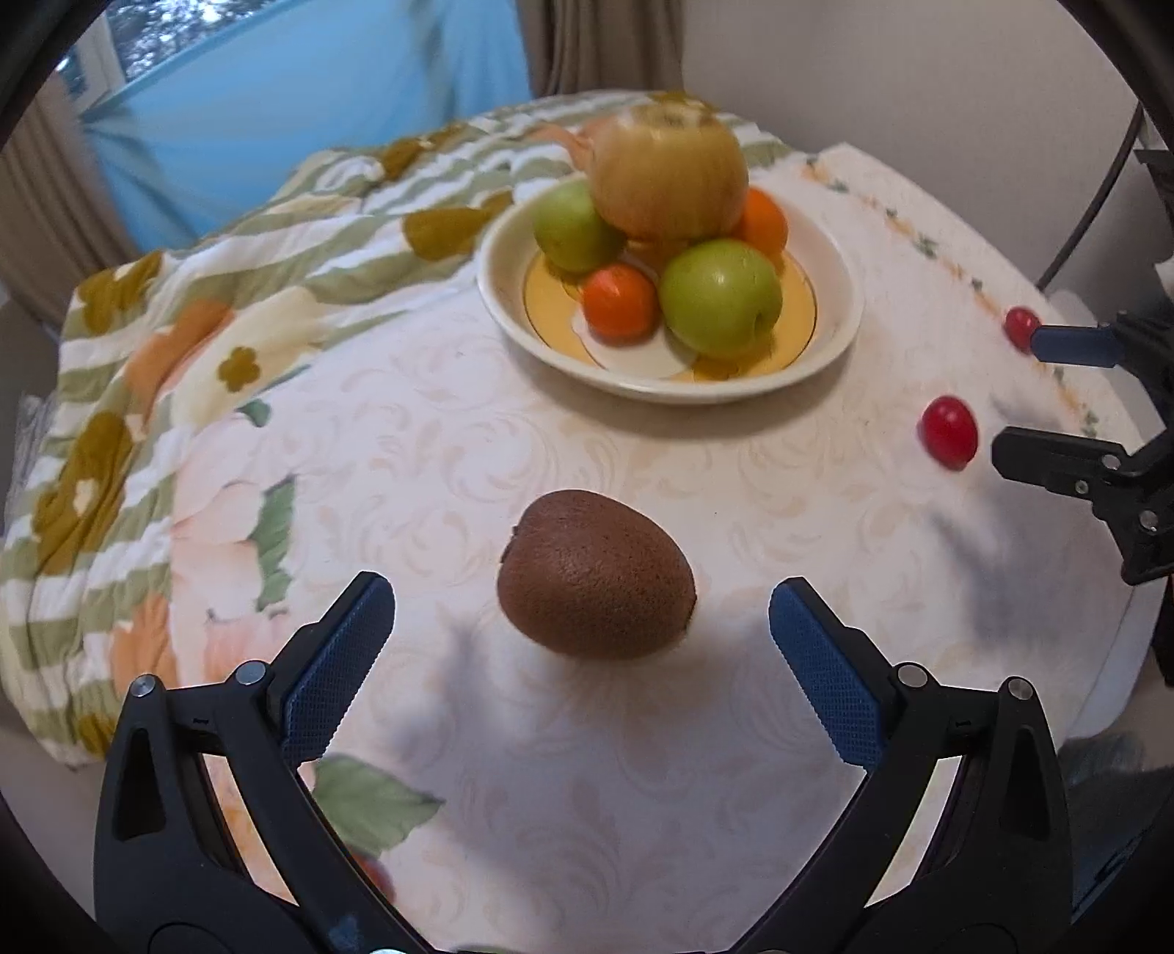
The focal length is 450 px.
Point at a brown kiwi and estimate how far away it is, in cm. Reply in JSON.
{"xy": [596, 574], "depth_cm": 12.7}
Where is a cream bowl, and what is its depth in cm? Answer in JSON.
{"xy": [844, 294], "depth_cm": 19.5}
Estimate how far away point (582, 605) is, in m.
0.12
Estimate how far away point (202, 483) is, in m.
0.20
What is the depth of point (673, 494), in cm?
17.9
